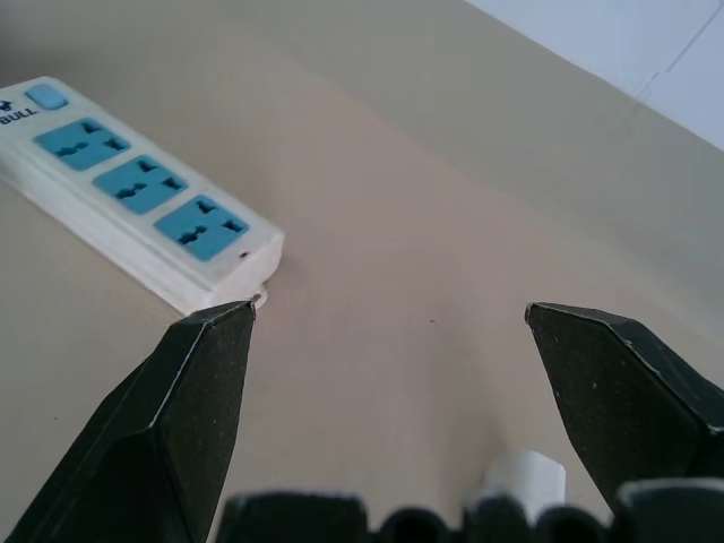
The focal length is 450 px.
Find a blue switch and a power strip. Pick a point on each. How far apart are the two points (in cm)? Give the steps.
Blue switch: at (41, 93), depth: about 24.0 cm
Power strip: at (199, 249), depth: about 21.1 cm
Gap across the image: about 13.1 cm
Depth gap = 24.0 - 21.1 = 2.9 cm
Total distance = sqrt(gap across the image^2 + depth gap^2) = sqrt(13.1^2 + 2.9^2) = 13.4 cm
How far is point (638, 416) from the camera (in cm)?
6.7
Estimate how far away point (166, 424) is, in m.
0.060
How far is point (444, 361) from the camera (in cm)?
25.7
